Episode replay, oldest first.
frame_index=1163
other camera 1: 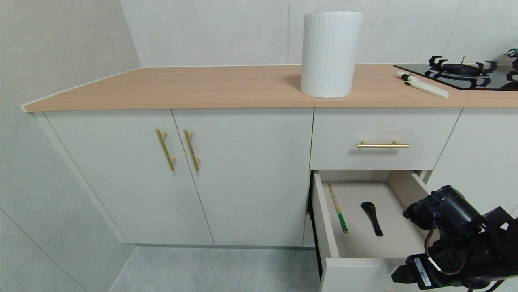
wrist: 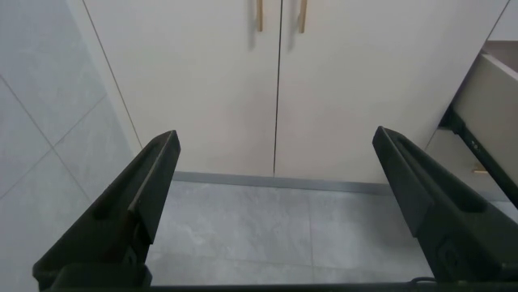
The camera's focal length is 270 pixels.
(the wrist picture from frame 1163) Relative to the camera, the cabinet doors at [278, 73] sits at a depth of 24 in.
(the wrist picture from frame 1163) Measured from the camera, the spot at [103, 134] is 27 in away.
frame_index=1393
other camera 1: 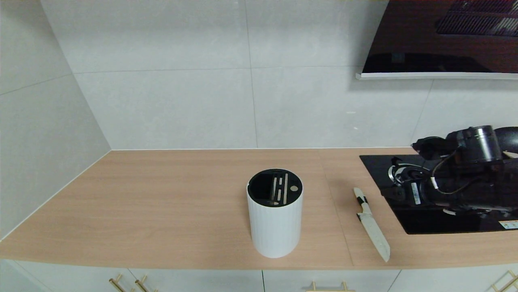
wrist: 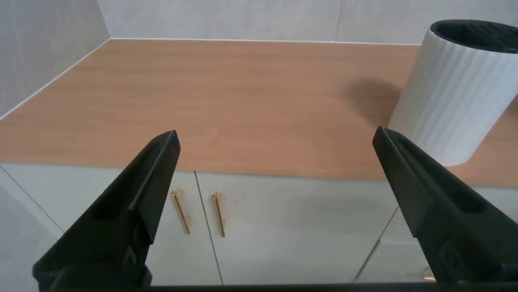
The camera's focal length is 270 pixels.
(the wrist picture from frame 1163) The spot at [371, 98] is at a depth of 25 in.
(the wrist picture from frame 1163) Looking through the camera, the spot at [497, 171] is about 20 in away.
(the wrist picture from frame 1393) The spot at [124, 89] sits 26 in from the camera.
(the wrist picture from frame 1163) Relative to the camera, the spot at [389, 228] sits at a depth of 33 in.
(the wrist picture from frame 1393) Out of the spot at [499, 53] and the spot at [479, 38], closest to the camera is the spot at [499, 53].
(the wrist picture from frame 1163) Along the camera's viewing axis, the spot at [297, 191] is 38 in out.
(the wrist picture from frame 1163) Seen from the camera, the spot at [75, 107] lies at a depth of 23 in.
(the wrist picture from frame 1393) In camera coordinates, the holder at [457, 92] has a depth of 14 in.
